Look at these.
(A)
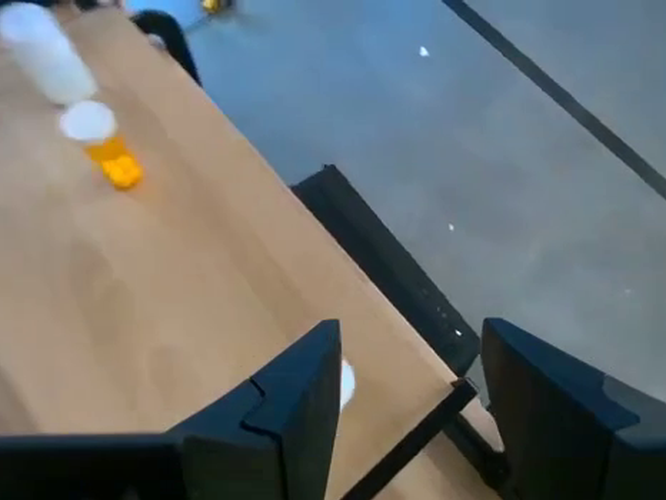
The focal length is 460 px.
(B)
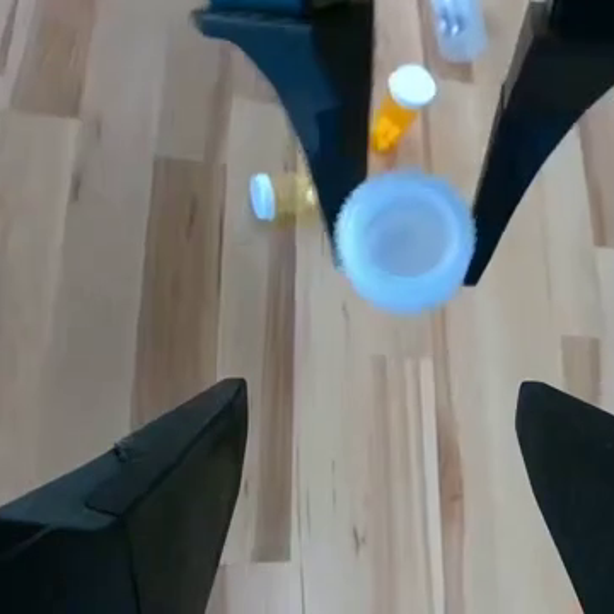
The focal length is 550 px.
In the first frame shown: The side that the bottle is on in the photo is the left.
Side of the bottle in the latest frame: right.
